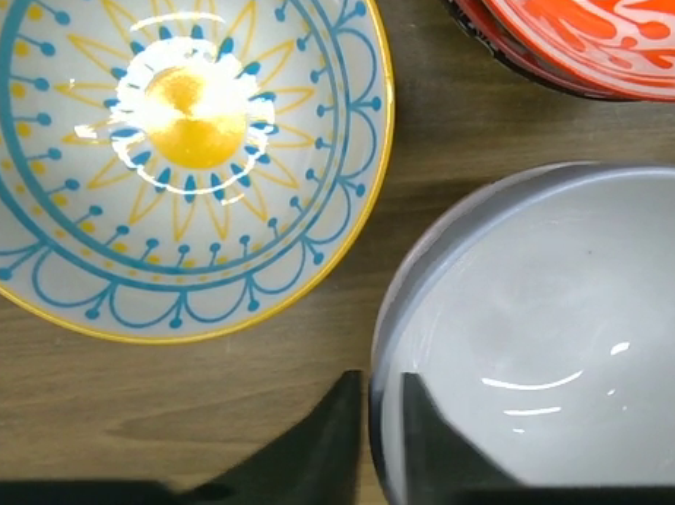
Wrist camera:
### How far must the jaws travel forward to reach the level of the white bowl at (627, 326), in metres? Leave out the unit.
0.023

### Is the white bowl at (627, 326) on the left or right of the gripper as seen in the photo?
right

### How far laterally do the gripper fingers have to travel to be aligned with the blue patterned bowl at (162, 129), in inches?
left by 2.8

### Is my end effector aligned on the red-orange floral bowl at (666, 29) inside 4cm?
No.

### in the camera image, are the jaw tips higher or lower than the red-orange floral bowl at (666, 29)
Lower.

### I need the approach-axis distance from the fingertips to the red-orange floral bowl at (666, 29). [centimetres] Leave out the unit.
6.7

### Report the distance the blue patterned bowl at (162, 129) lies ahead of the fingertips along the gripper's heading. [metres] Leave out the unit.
0.079

